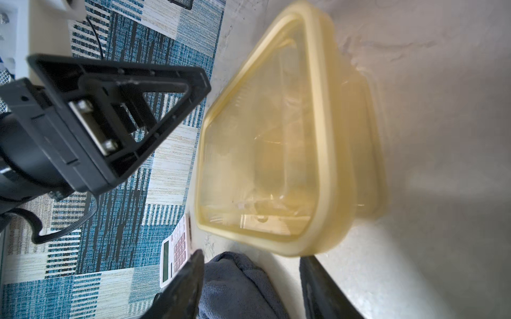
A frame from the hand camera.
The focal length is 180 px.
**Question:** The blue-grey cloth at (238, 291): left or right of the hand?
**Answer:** left

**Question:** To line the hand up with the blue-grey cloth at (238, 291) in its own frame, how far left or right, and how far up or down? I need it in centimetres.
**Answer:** left: 1.3 centimeters / down: 8.4 centimeters

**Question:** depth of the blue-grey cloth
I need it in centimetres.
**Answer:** 16.0 centimeters

